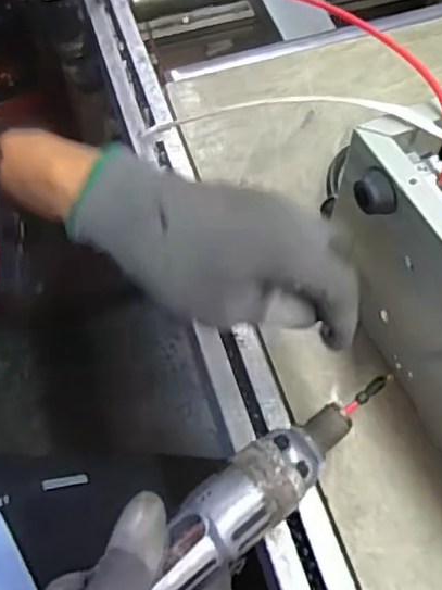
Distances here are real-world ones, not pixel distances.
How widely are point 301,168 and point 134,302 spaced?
0.693 m

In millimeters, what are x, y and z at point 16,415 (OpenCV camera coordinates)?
(-379, 212, 1281)

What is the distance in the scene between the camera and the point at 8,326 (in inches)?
49.15

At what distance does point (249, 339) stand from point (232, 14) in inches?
28.89

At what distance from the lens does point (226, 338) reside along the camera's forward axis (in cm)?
45.6

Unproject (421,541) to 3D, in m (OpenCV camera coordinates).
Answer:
(0.116, 0.138, 0.398)

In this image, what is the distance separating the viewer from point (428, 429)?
1.405 feet

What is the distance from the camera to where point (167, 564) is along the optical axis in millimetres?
347

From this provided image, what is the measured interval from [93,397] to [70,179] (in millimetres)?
989

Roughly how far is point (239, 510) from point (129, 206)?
0.561 ft

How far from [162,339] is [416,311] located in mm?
845

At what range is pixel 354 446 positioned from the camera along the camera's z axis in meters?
0.424

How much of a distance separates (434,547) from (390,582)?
3.3 cm

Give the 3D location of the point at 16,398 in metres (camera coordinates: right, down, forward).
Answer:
(-0.380, 0.181, 1.278)

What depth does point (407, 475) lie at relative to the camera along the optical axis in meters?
0.418

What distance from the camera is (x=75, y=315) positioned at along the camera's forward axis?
3.987 feet

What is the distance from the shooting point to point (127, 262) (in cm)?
31.4

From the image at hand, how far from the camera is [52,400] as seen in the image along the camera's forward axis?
4.173 feet
